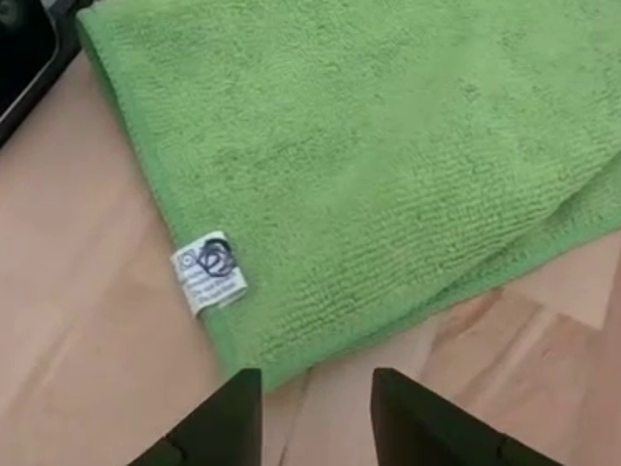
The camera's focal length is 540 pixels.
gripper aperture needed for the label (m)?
0.017
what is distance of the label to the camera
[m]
0.153
